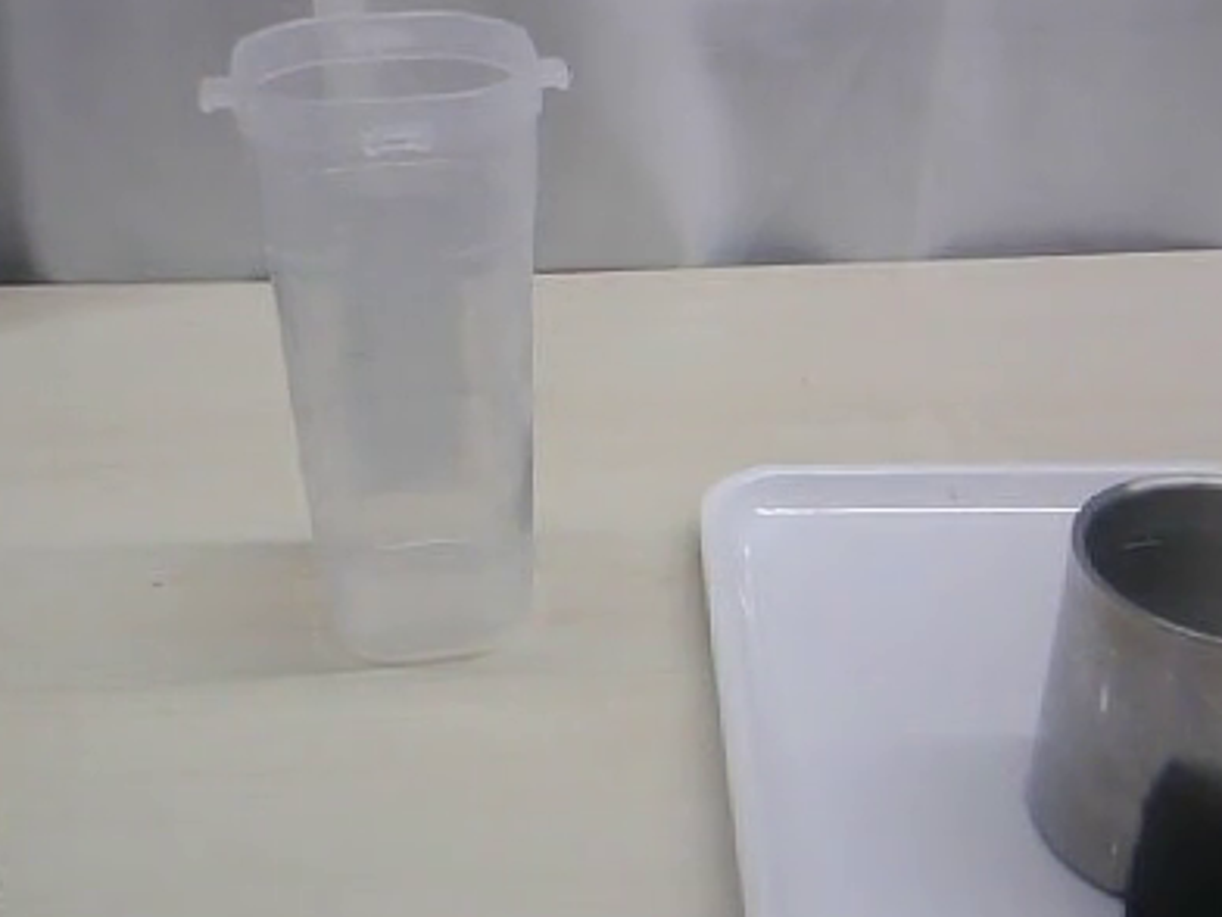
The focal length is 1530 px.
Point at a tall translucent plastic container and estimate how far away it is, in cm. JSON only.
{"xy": [394, 329], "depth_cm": 38.8}
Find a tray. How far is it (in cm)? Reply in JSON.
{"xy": [890, 874], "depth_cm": 36.9}
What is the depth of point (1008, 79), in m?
0.644
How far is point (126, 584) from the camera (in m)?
0.483
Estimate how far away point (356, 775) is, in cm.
40.5
